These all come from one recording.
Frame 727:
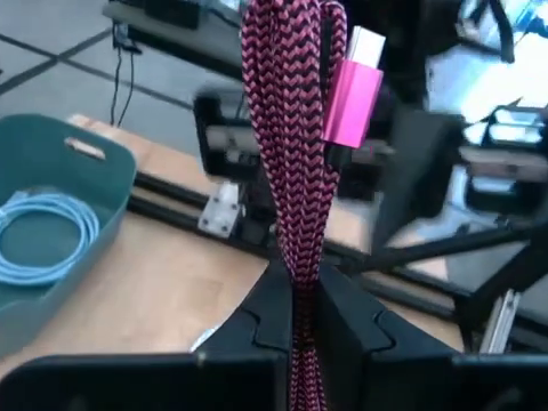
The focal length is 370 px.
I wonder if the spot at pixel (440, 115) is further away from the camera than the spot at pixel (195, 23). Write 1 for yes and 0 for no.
0
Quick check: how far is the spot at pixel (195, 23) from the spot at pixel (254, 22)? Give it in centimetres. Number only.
82.0
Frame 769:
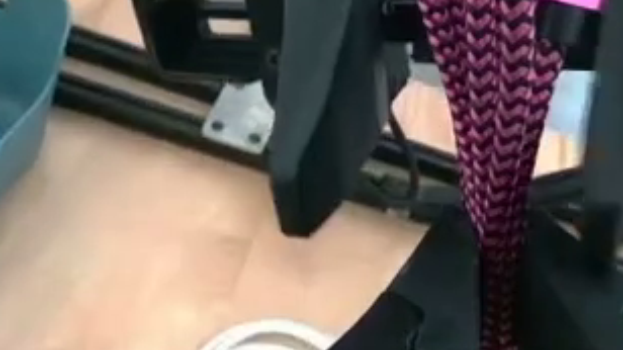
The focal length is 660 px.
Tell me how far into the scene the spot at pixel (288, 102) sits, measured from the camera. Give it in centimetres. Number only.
9.2
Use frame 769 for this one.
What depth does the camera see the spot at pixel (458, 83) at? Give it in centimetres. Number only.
9.0
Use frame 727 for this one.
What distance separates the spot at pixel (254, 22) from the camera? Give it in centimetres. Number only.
8.3
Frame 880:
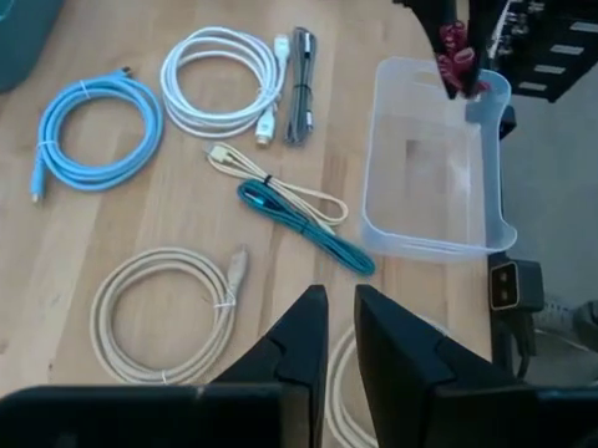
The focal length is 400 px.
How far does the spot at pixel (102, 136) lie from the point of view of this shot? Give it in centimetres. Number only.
46.0
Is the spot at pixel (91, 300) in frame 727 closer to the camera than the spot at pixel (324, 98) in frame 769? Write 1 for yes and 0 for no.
0
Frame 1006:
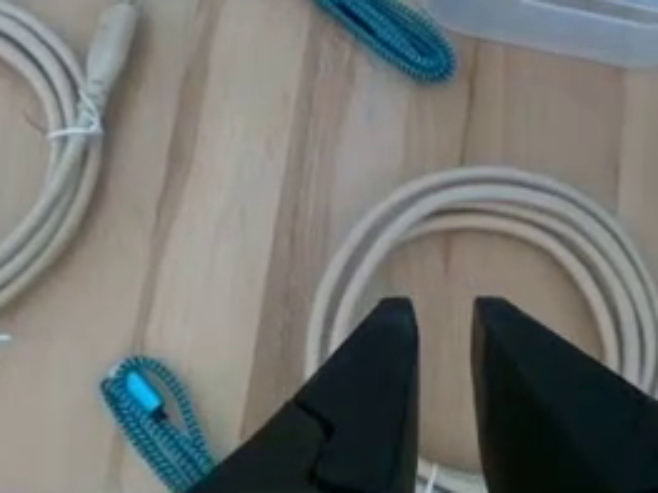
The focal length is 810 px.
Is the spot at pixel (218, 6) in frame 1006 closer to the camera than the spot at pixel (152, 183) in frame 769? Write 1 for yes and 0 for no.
1
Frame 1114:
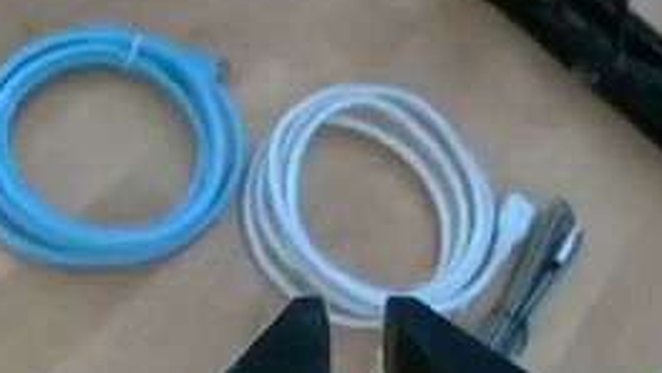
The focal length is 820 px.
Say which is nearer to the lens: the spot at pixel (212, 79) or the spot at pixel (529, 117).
spot at pixel (212, 79)
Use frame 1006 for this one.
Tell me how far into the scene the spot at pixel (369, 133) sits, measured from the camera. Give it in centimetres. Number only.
33.4
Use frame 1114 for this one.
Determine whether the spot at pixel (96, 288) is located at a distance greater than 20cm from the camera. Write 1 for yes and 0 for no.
1
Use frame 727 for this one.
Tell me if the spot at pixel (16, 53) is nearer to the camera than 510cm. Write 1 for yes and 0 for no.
1
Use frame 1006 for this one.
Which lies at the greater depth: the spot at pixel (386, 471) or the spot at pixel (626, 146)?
spot at pixel (626, 146)
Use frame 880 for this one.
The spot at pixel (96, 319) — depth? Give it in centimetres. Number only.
38.1
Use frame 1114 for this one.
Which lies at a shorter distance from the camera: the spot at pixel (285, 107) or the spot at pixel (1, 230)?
spot at pixel (1, 230)
